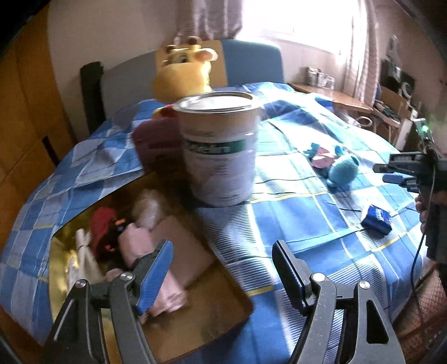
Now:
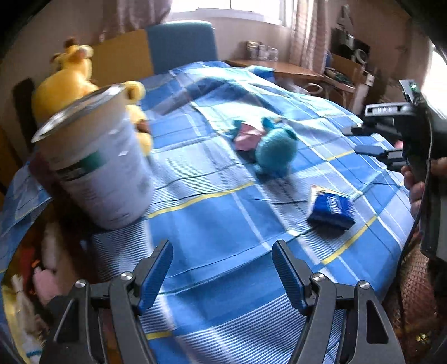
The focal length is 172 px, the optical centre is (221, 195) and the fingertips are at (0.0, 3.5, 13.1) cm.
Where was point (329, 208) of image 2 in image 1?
[376, 215]
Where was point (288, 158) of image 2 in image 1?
[352, 178]
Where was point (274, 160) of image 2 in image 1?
[342, 178]
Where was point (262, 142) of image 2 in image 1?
[335, 163]
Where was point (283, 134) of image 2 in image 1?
[351, 160]
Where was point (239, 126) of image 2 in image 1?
[315, 148]
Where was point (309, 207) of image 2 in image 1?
[363, 215]
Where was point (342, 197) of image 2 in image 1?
[385, 211]
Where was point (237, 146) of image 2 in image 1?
[314, 163]
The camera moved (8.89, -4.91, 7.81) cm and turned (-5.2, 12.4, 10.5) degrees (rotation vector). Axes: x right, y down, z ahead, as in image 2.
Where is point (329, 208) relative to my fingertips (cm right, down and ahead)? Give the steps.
Same point in image 1: (376, 215)
Lens distortion: too large to triangulate
Depth by eye ≈ 19.4 cm
Right of the camera ≈ 14.3 cm
Down from the camera ≈ 1.7 cm
From the fingertips = (right, down, depth) − fingertips = (14.3, 1.7, 19.4) − (0.0, 3.5, 13.1) = (14.3, -1.8, 6.3) cm
Between the fingers? no
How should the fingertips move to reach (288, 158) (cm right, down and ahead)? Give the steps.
Same point in image 1: (352, 178)
Lens distortion: too large to triangulate
Depth by eye ≈ 24.1 cm
Right of the camera ≈ 10.1 cm
Down from the camera ≈ -5.6 cm
From the fingertips = (right, down, depth) − fingertips = (10.1, -5.6, 24.1) − (0.0, 3.5, 13.1) = (10.1, -9.1, 11.0) cm
Between the fingers? no
